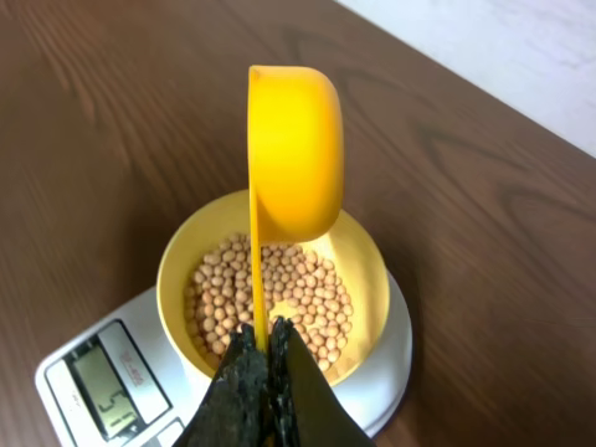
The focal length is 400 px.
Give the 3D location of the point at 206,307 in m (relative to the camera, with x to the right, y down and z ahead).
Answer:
(-0.052, 0.048, 0.226)

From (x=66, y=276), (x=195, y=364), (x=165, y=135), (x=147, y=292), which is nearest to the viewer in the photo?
(x=195, y=364)

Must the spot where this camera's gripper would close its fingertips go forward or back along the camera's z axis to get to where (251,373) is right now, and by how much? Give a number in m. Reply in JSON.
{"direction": "back", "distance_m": 0.017}

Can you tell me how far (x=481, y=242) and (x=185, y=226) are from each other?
0.783 ft

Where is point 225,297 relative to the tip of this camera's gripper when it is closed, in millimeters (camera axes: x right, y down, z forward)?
(-32, 9, 137)

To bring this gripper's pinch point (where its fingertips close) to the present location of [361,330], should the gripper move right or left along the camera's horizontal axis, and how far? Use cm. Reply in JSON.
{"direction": "right", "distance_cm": 4.5}

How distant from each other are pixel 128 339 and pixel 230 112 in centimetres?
24.2

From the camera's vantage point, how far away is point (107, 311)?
0.273m

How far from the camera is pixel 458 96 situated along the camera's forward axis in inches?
17.29

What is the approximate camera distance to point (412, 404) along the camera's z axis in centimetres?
26.3

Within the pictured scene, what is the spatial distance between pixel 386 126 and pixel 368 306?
231mm

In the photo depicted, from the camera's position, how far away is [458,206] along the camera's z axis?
35.6cm

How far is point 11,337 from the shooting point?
0.836 feet

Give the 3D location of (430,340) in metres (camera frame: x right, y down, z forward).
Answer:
(0.090, 0.081, 0.288)

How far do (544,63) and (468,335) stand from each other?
26.8 cm

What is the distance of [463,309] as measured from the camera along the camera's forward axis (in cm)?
30.4

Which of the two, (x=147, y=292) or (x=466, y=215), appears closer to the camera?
(x=147, y=292)

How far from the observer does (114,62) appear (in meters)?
0.423

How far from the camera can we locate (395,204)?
13.81 inches

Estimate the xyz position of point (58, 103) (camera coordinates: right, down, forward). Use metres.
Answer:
(-0.241, -0.121, 0.380)

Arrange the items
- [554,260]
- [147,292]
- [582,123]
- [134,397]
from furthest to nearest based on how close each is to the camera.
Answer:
[582,123], [554,260], [147,292], [134,397]

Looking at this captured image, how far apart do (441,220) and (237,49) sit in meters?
0.292

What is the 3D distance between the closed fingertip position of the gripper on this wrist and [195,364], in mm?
103

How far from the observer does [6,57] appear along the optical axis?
41.3 centimetres

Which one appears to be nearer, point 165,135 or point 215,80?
point 165,135

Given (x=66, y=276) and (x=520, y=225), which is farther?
(x=520, y=225)

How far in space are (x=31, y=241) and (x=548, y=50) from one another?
1.552 ft
